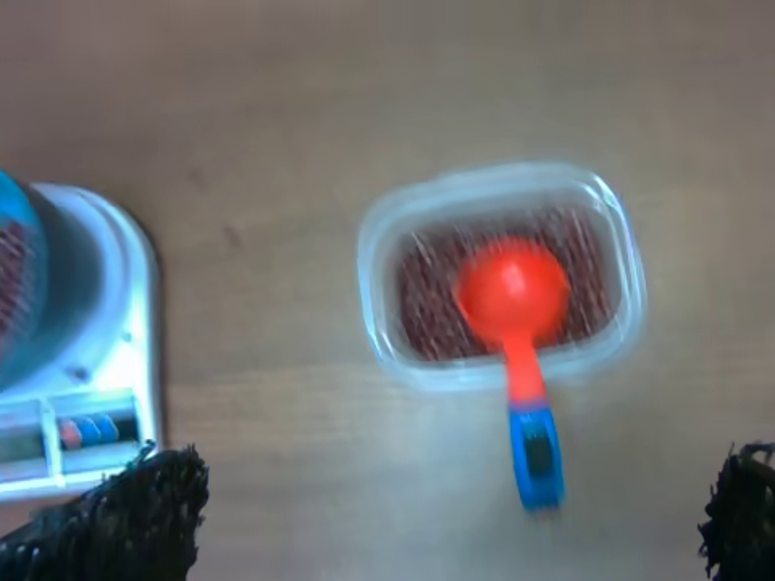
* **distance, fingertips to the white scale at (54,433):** 16.4 inches
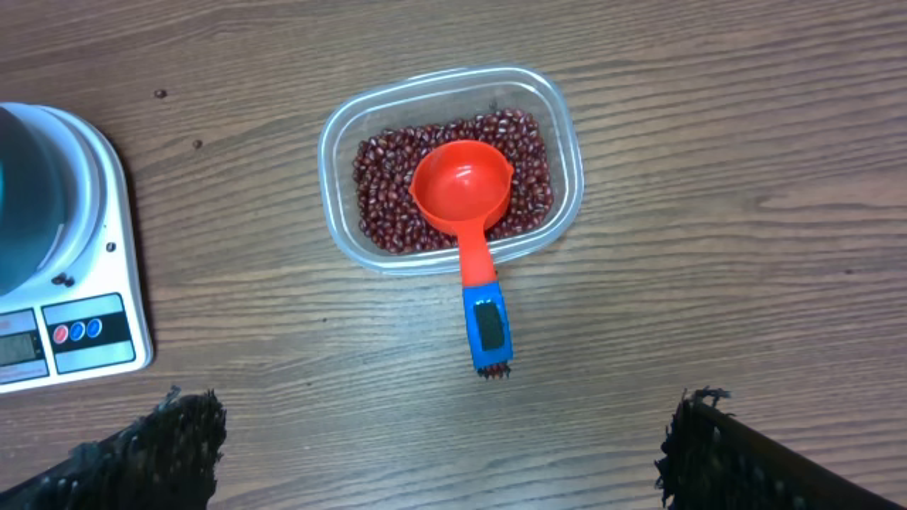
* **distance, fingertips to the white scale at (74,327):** 15.5 inches
